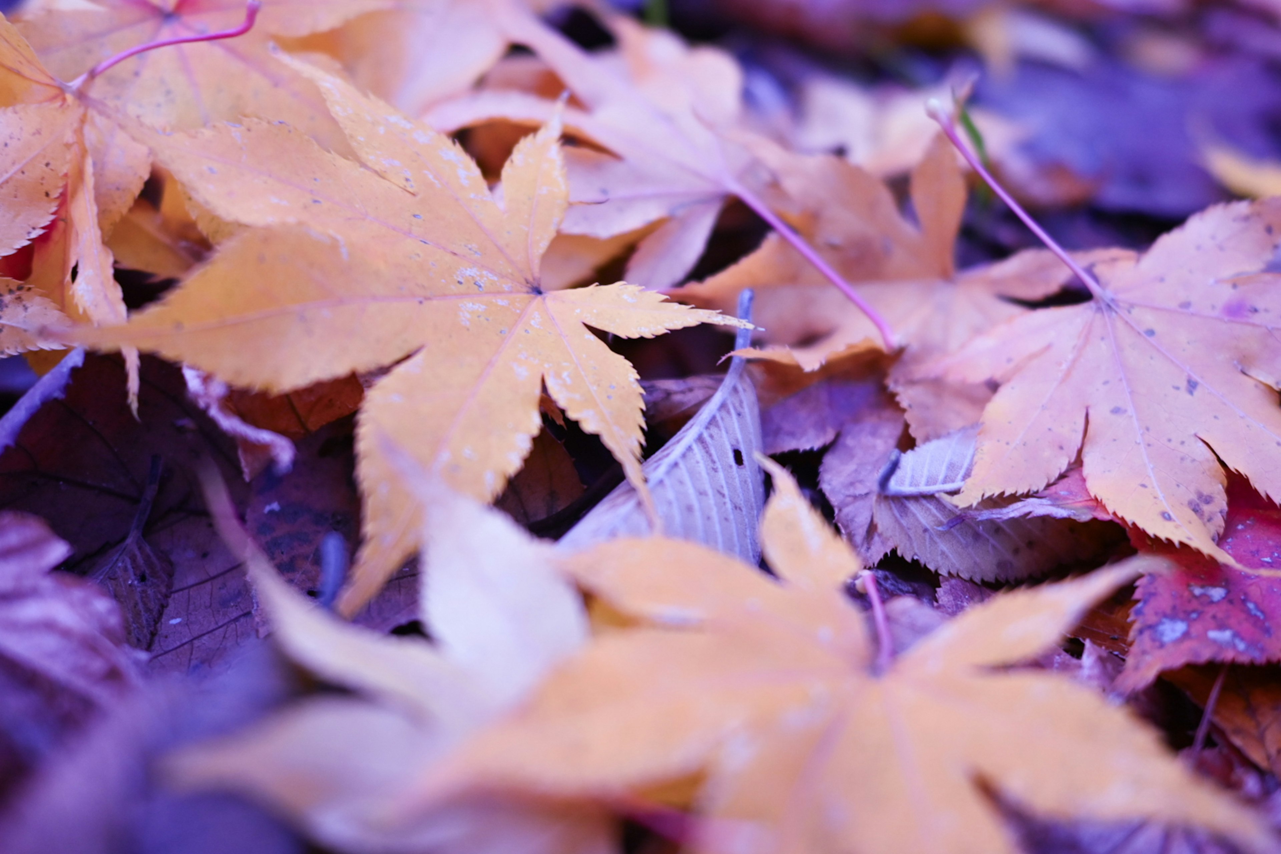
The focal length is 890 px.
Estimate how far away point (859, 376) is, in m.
0.124
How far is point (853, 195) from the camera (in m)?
0.131
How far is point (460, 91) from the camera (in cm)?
13.9
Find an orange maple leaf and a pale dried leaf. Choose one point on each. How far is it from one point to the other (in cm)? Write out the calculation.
Orange maple leaf: pixel (400, 299), depth ~ 9.2 cm
Pale dried leaf: pixel (696, 482), depth ~ 9.7 cm
Gap across the image ~ 3.6 cm
Depth gap = 9.7 - 9.2 = 0.5 cm
Distance = sqrt(gap across the image**2 + depth gap**2) = sqrt(3.6**2 + 0.5**2) = 3.6 cm
